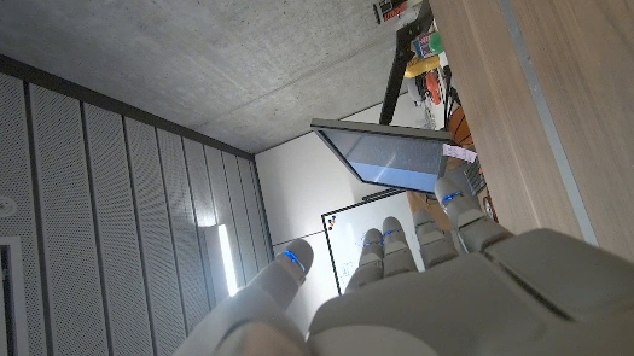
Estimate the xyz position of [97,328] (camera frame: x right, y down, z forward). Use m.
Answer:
(-0.952, 0.609, 1.184)

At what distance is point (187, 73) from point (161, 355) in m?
1.385

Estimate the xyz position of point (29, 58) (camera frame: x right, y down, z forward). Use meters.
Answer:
(-1.214, -0.458, 1.281)

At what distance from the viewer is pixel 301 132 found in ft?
8.448

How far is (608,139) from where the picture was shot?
17.5 cm

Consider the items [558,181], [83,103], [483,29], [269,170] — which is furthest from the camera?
[269,170]

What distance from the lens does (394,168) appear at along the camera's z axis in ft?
3.103

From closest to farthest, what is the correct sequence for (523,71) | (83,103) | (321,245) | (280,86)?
(523,71)
(83,103)
(280,86)
(321,245)

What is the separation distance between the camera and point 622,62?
0.504 ft

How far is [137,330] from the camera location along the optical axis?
1.320 m

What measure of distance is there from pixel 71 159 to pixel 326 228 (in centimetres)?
151.8

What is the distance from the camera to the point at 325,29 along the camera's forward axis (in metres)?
1.499

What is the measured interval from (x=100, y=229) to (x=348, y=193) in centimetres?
168.5

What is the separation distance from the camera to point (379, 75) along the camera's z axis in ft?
6.647

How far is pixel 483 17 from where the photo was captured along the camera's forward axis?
33.0 centimetres

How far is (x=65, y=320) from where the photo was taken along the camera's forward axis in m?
1.106

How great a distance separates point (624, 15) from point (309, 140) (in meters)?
2.484

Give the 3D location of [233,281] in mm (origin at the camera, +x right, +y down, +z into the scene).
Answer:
(-562, 657, 1819)

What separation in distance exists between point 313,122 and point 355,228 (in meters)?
1.414

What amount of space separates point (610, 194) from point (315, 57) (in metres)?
1.653

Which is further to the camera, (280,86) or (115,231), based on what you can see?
(280,86)

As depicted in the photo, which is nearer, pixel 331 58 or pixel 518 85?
pixel 518 85

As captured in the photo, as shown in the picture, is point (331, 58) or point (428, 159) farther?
point (331, 58)
